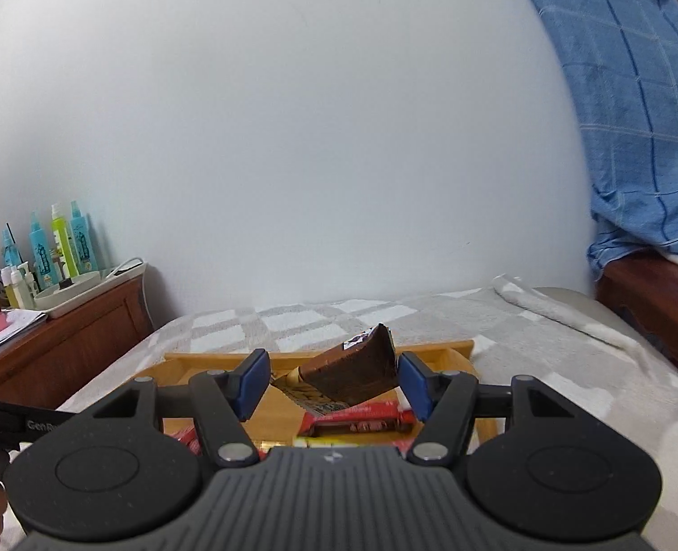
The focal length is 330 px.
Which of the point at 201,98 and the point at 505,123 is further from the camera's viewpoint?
the point at 201,98

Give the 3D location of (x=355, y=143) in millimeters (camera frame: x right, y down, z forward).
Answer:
(29, -231, 558)

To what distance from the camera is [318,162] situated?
1.902ft

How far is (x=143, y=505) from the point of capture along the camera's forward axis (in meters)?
0.037

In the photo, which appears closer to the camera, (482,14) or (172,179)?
(482,14)

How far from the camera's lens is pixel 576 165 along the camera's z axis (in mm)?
484

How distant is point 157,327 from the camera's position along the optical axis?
0.769 metres

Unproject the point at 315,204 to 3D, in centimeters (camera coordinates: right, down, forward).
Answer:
(-4.3, -13.0, 60.6)

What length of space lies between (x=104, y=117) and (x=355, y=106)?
24.77 inches

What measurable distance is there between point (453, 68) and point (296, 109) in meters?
0.294

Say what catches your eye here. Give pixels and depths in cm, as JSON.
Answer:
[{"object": "brown snack packet", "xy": [356, 371], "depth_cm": 13.8}]

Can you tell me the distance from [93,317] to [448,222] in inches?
27.16

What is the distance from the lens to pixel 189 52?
53.9 cm

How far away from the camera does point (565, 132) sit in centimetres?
46.9

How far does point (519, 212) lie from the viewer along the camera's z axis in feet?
1.771

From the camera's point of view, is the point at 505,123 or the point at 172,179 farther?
the point at 172,179

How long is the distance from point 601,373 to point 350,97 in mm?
554

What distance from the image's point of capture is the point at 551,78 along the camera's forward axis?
0.442 m
